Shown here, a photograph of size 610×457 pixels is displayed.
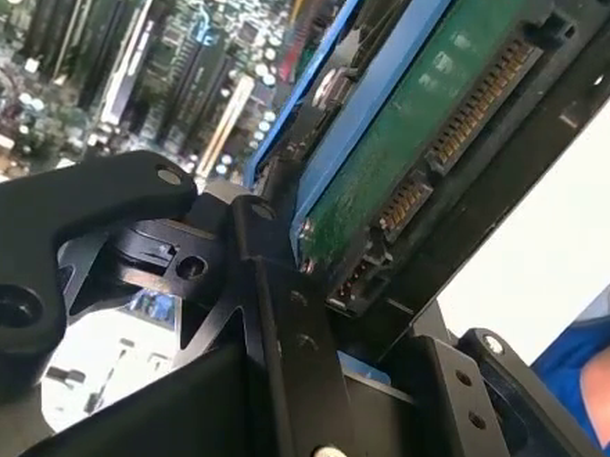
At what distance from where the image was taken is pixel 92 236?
0.325ft

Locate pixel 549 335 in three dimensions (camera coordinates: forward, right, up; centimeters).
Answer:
(60.5, 27.0, -11.8)

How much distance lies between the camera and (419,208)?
99mm

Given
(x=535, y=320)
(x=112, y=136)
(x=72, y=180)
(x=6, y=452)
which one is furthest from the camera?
(x=535, y=320)

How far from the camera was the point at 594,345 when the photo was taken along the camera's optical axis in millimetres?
905

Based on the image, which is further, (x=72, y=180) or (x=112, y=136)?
(x=112, y=136)

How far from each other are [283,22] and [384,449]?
36.9cm

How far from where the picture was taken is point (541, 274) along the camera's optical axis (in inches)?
22.02

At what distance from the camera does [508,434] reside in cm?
10.9

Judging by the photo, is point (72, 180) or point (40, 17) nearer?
point (72, 180)

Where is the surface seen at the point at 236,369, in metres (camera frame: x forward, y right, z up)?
(0.083, -0.010, -0.021)

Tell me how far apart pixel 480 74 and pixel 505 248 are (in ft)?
1.576

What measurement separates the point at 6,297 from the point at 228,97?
0.373m

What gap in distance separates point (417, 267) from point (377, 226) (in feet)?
0.036

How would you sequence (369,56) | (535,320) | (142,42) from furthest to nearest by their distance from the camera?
1. (535,320)
2. (142,42)
3. (369,56)

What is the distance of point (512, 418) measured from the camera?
109 millimetres

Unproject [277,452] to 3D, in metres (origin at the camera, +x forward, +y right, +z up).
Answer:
(0.066, -0.003, -0.027)

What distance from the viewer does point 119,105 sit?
35.6 centimetres

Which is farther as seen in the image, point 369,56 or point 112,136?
point 112,136

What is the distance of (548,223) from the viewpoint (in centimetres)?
52.7

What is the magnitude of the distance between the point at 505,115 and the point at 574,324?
98.5 cm

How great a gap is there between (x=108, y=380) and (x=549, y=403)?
0.566 meters

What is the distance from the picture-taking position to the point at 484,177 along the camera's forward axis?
0.095 m
